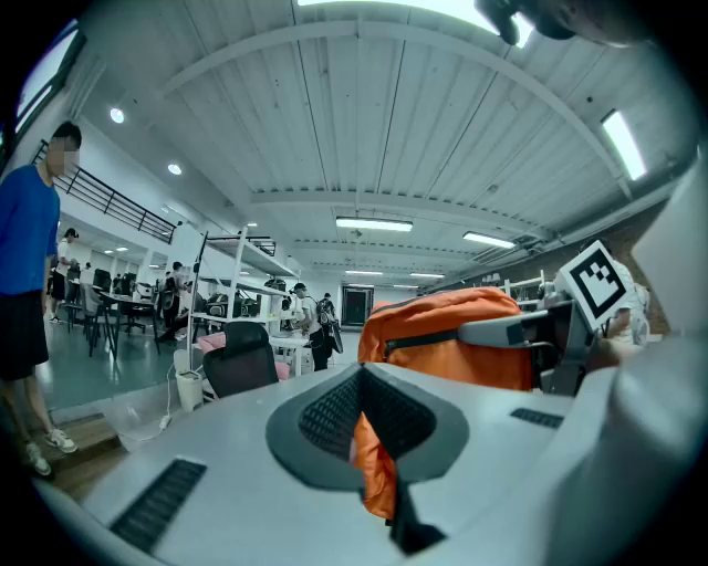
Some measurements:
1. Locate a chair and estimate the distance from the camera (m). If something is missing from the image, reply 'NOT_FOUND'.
(241,369), 0.7 m
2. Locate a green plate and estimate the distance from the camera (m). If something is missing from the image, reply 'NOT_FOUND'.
NOT_FOUND
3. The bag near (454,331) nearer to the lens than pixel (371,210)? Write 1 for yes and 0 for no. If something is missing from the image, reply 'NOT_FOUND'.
1
